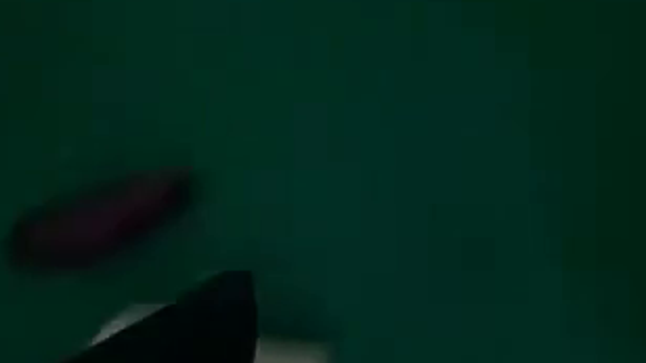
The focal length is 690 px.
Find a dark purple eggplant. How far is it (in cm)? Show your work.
Position in the image: (84, 227)
Edges: (90, 189), (111, 255)
Apparent span = √((111 - 90)² + (255 - 189)²) = 69 px
Physical span ≈ 2.3 cm
Depth = focal length · physical span / apparent span = 690 · 2.3 / 69 = 23.0 cm
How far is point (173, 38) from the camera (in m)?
0.210
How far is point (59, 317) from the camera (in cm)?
23.4
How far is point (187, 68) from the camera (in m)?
0.210
